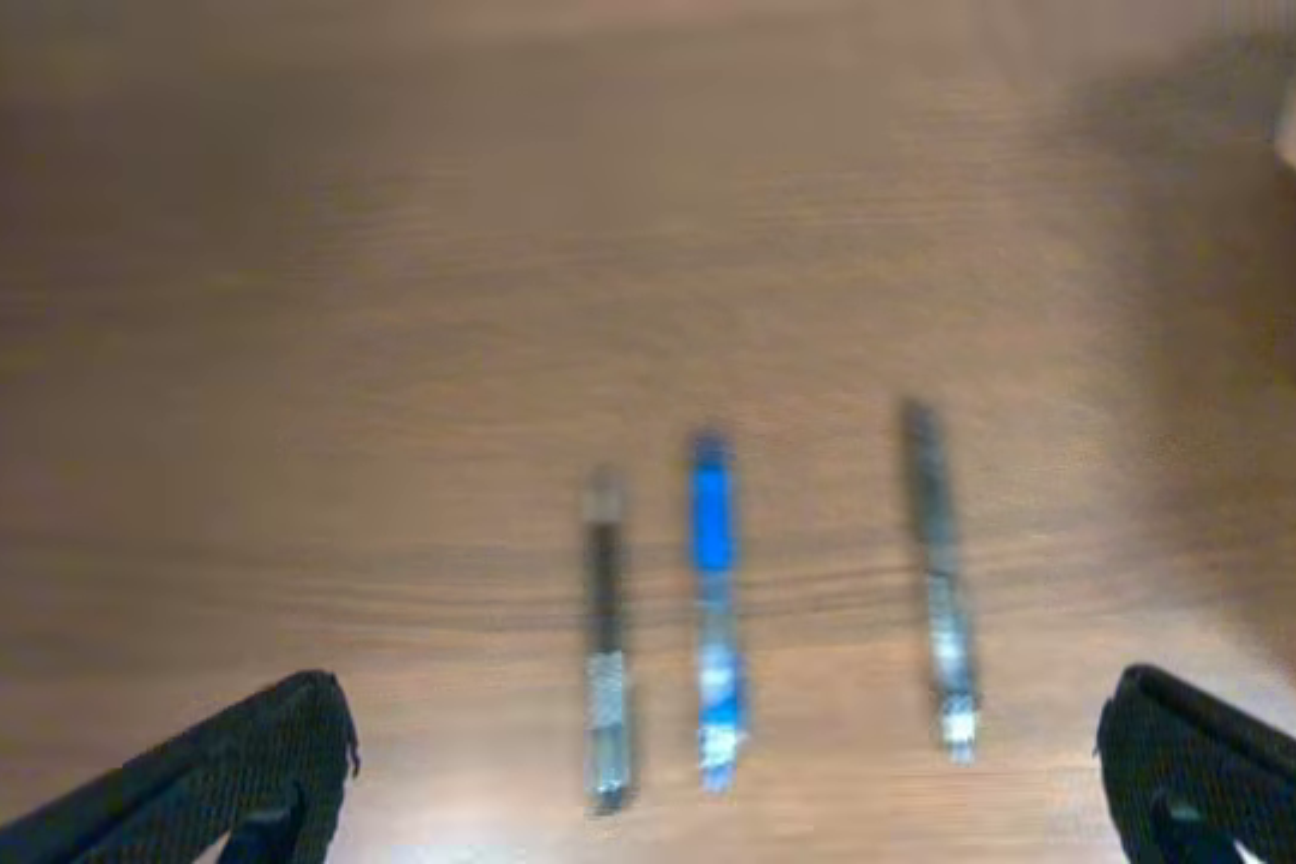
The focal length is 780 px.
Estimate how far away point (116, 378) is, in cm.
35.9
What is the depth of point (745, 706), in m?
0.32
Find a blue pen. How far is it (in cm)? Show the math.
Location: (714, 490)
Edges: (712, 432), (725, 787)
Apparent span = sqrt((725 - 712)^2 + (787 - 432)^2) = 355 px
Real span: about 14.6 cm
Distance = focal length * real span / apparent span = 780 * 14.6 / 355 = 32.1 cm
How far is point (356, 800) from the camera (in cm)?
33.1
